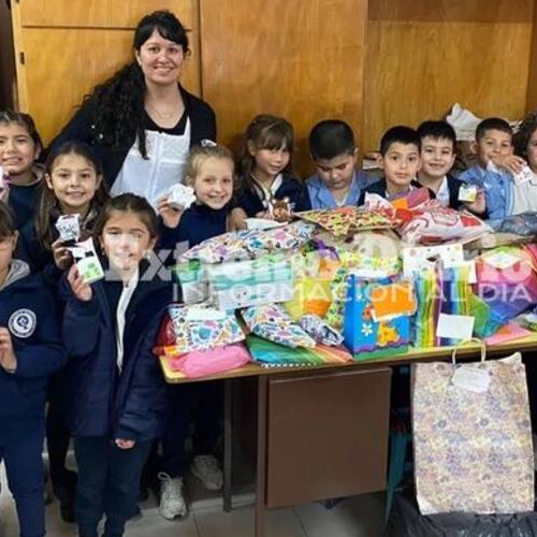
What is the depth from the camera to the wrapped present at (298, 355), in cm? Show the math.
Edge pixels: (245, 344), (353, 359)
Real size across the view ≈ 30.4 cm
Size in the image = √((353 − 245)² + (359 − 344)²) = 109 px
Focal length ≈ 820 px
Distance from the camera = focal length × real size ÷ size in the image = 820 × 30.4 ÷ 109 = 228.7 cm
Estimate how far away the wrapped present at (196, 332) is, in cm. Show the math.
Edge pixels: (159, 334), (245, 334)
Real size across the view ≈ 24.0 cm
Size in the image = 245 − 159 = 86 px
Distance from the camera = focal length × real size ÷ size in the image = 820 × 24.0 ÷ 86 = 228.8 cm
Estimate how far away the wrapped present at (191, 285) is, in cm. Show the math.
Edge pixels: (190, 260), (190, 304)
Real size across the view ≈ 12.7 cm
Size in the image = 304 − 260 = 44 px
Distance from the camera = focal length × real size ÷ size in the image = 820 × 12.7 ÷ 44 = 236.7 cm
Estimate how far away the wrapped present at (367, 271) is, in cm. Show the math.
Edge pixels: (356, 252), (341, 331)
Real size across the view ≈ 23.6 cm
Size in the image = √((356 − 341)² + (331 − 252)²) = 80 px
Distance from the camera = focal length × real size ÷ size in the image = 820 × 23.6 ÷ 80 = 241.9 cm
